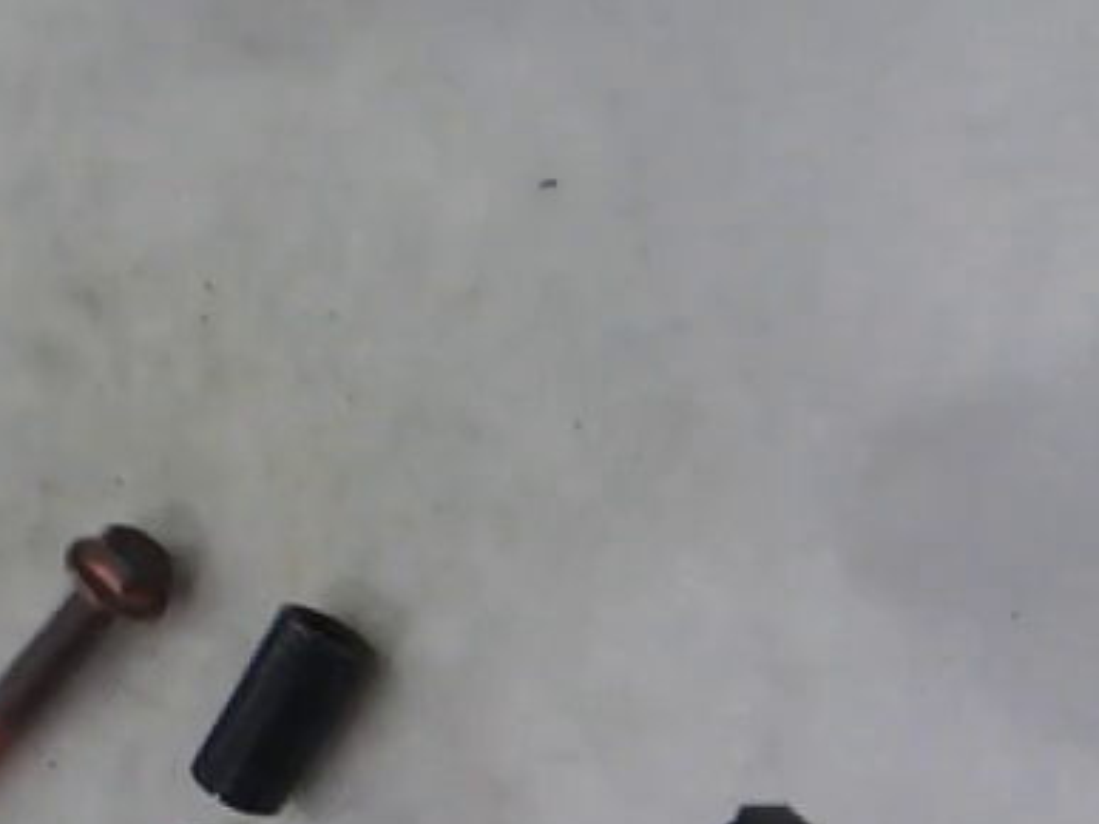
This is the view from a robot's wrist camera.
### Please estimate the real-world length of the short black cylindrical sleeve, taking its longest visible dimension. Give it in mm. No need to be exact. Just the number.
34

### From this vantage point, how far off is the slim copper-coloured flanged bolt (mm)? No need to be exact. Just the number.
246

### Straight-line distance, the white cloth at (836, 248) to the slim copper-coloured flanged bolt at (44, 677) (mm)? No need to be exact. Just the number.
151

